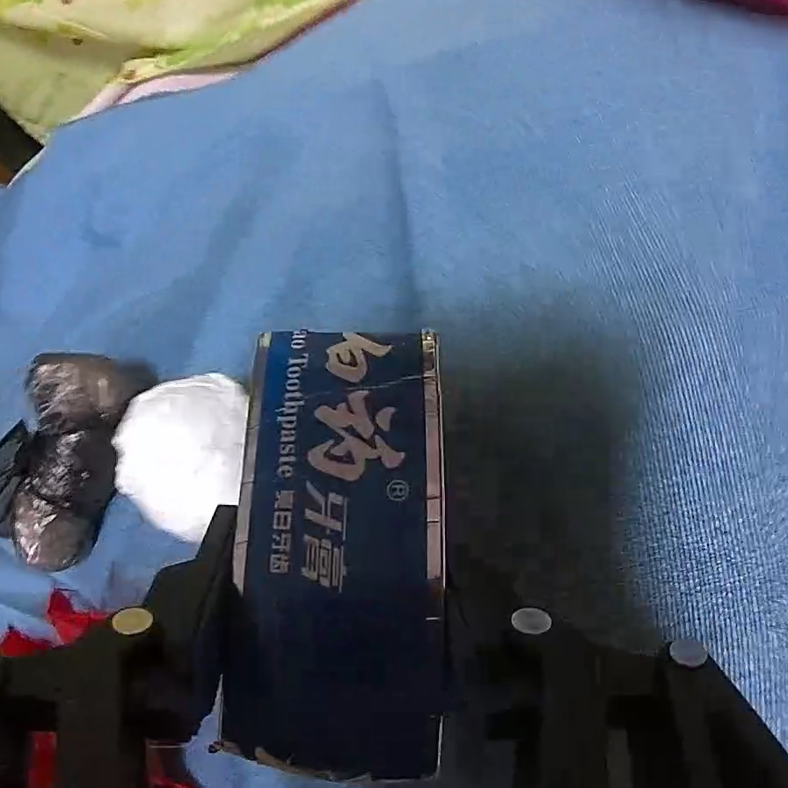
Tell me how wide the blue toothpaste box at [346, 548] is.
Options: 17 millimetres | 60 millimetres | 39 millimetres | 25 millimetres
39 millimetres
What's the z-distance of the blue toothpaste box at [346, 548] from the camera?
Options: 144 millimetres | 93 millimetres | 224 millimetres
93 millimetres
